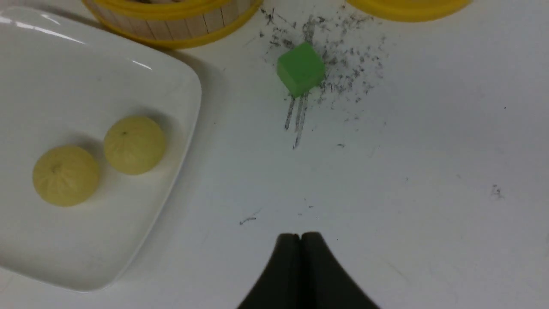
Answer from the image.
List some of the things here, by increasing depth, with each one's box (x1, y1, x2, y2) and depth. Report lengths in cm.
1. yellow round object: [33, 145, 100, 207]; 34.1 cm
2. yellow round object: [104, 116, 166, 175]; 34.7 cm
3. green cube: [277, 42, 325, 97]; 37.9 cm
4. white tray: [0, 7, 201, 291]; 40.0 cm

